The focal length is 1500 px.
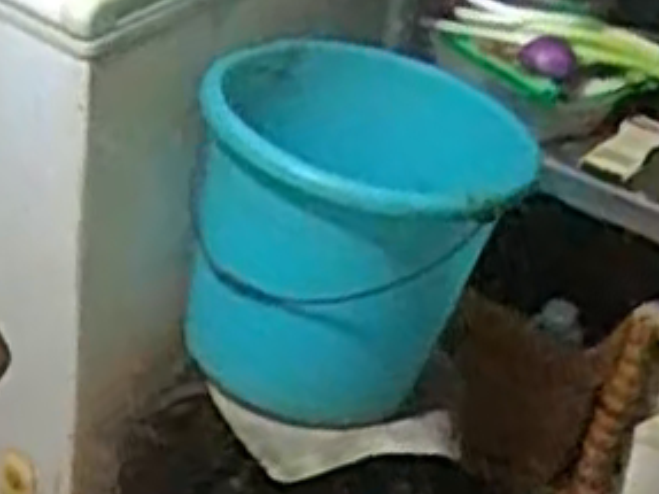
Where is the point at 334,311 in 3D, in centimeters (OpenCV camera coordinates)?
(0.5, 6.6, 155.3)

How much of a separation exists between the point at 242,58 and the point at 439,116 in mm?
213

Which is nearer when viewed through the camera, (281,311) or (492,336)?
(281,311)

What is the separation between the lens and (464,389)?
1868 mm

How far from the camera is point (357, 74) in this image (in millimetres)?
1554

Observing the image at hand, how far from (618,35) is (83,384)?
749mm

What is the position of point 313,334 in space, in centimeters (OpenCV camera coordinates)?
(-1.7, 9.1, 157.3)

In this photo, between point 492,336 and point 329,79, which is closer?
point 329,79

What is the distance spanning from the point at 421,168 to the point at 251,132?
18.1cm

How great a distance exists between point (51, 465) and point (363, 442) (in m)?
0.45

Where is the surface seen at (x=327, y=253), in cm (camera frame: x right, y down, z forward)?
(-0.3, 0.7, 154.3)

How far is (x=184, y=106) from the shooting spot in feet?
5.18

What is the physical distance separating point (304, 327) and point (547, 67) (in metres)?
0.44

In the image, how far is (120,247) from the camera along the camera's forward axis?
67.11 inches

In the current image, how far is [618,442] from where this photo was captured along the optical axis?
1.84 m

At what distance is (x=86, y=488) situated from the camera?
1.87 meters

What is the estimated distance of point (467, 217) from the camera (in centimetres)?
152.4

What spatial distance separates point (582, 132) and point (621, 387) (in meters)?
0.31

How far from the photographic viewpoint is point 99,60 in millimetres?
1479

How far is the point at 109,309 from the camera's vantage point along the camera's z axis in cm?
176.8
